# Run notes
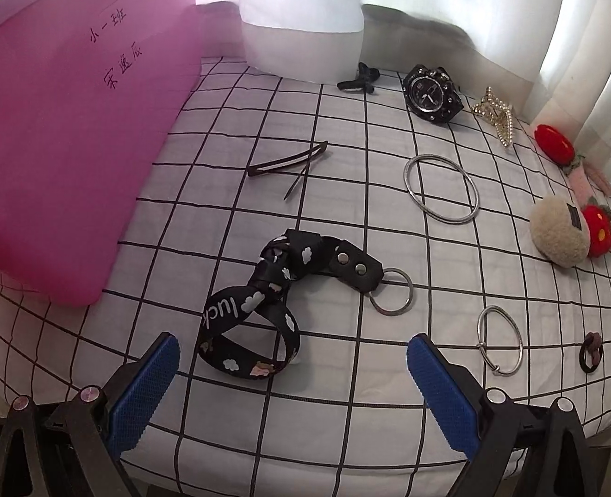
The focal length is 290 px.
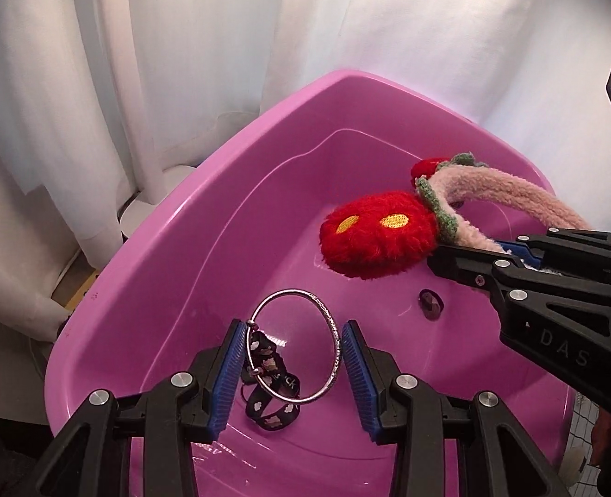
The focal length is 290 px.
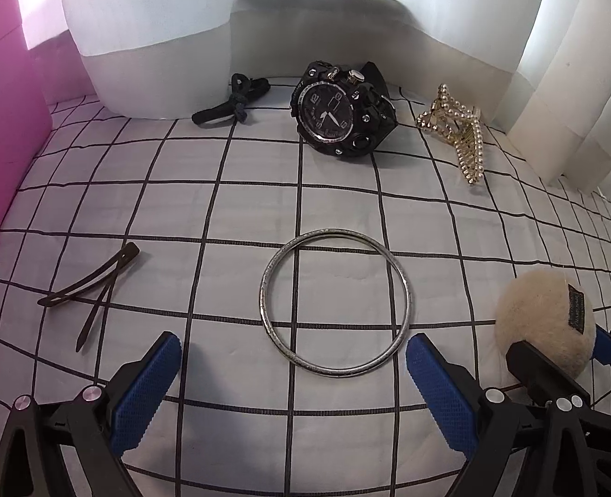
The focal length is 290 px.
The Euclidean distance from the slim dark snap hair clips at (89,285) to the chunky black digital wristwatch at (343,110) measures 171 mm.
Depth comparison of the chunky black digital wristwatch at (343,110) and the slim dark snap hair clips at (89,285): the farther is the chunky black digital wristwatch.
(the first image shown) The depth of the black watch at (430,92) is 240 mm.
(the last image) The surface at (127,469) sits 79 mm from the camera.
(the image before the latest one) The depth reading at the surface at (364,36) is 213 mm.
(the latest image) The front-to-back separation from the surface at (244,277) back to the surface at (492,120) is 90 mm.
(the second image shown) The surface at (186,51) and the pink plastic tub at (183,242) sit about 238 mm from each other.
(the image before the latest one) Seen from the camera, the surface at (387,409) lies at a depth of 69 mm.
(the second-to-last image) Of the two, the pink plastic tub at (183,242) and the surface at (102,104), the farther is the surface at (102,104).
